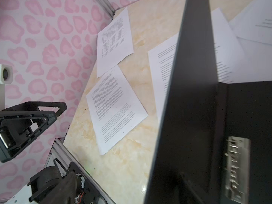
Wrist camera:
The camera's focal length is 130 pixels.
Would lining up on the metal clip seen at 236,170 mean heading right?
Yep
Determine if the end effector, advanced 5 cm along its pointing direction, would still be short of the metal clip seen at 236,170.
Yep
